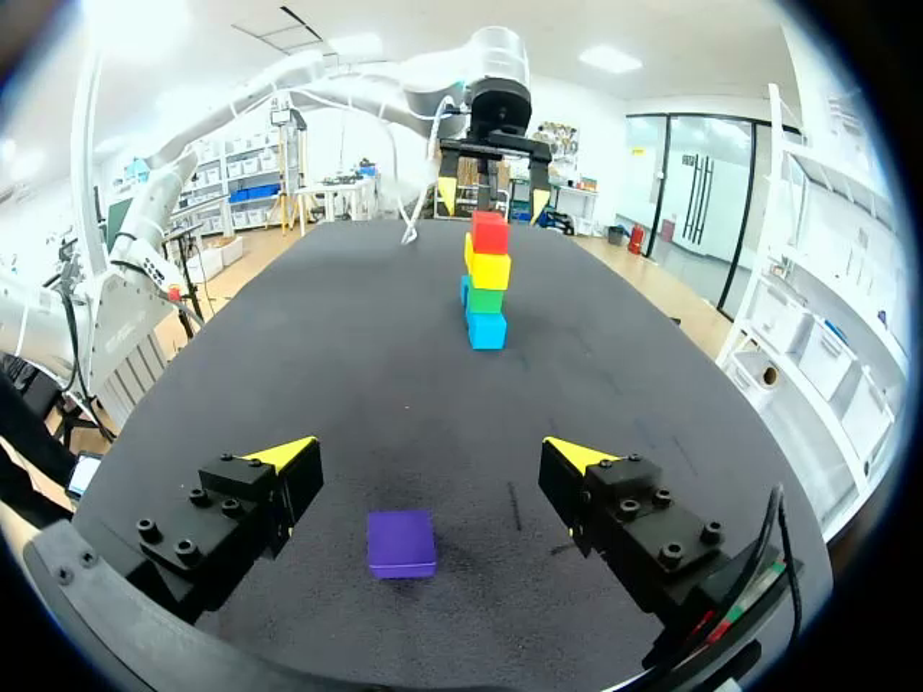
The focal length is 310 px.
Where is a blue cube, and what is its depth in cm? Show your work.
Pixel: (485, 325)
Endpoints: (469, 330), (505, 330)
Size in pixels = 505 - 469 = 36 px
True size: about 3.5 cm
Depth = focal length * true size / size in pixels = 310 * 3.5 / 36 = 30.1 cm
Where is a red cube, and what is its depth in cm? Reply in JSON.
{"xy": [492, 231], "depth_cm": 26.3}
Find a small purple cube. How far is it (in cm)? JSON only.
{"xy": [401, 547], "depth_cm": 11.1}
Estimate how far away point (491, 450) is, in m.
0.20
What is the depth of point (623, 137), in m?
3.54
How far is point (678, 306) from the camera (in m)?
2.36
